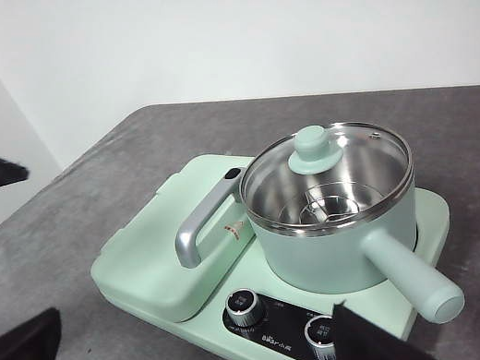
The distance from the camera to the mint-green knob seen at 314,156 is 37.4 centimeters.
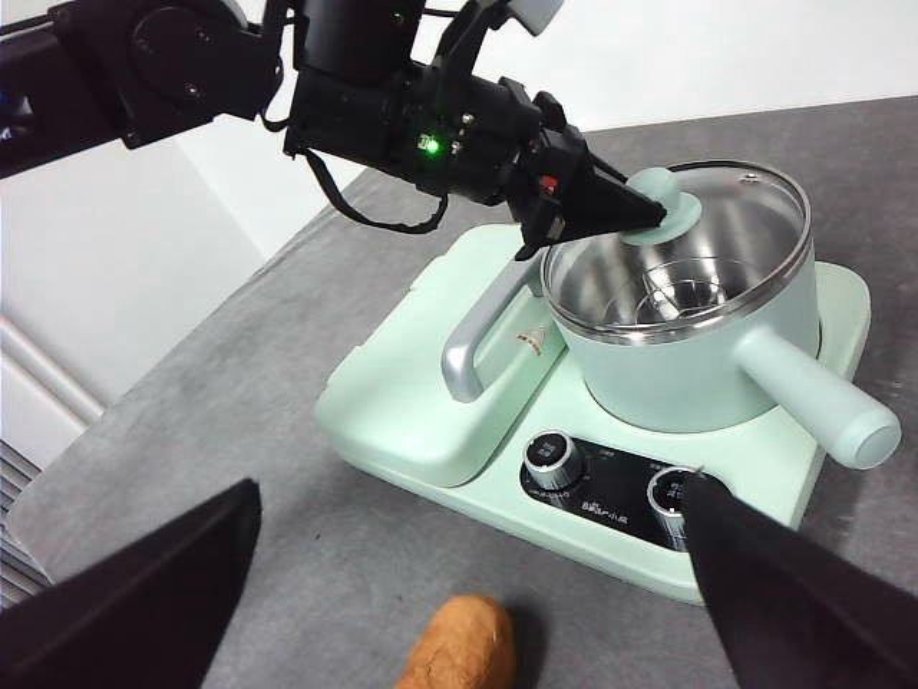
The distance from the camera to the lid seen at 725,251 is 37.6 centimeters.
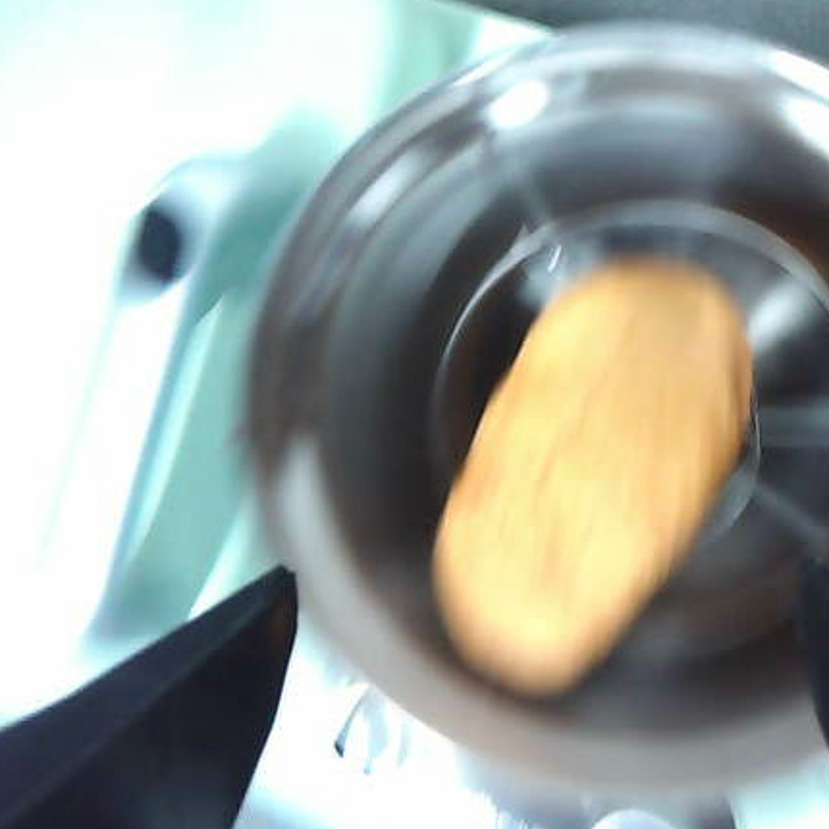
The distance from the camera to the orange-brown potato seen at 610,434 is 17.4 centimeters.
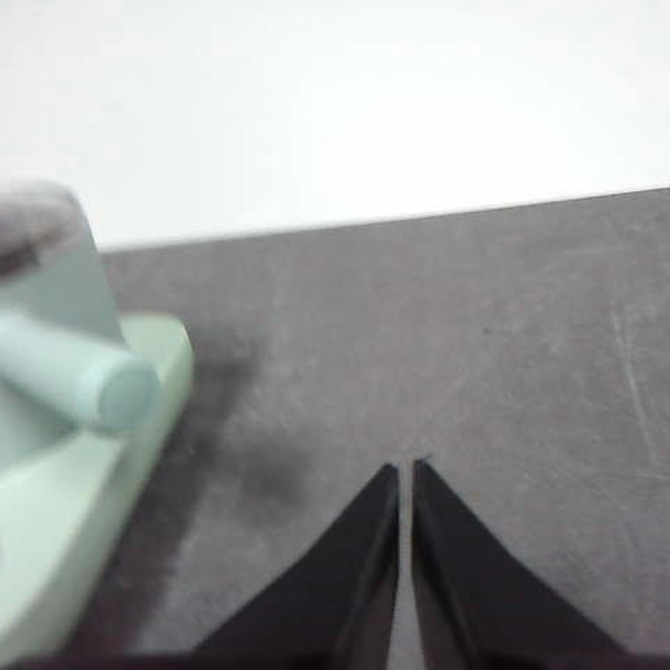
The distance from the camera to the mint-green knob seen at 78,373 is 22.5 centimeters.
